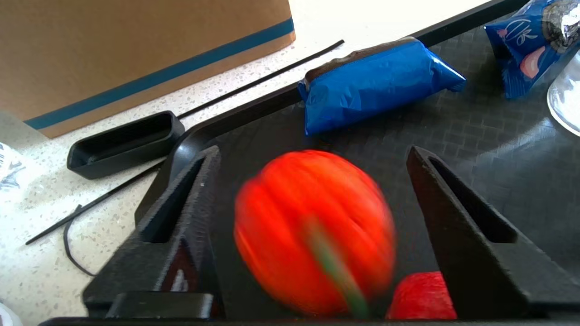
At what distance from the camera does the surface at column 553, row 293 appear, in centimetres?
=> 6.3 cm
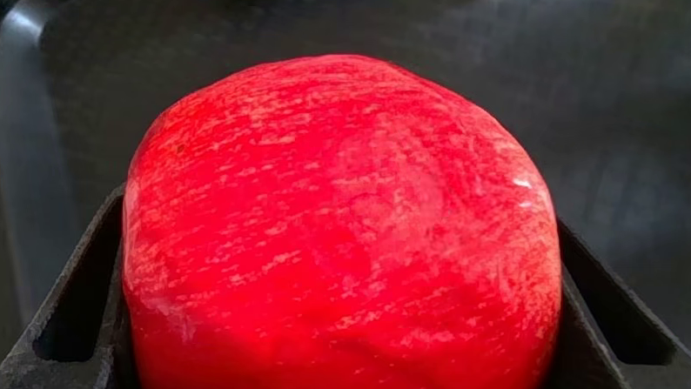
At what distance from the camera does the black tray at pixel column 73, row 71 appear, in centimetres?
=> 27.0 cm
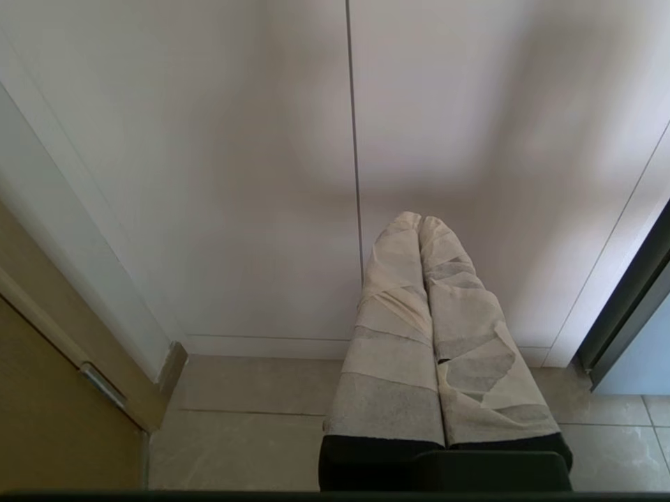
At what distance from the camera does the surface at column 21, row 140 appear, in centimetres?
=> 67.6 cm
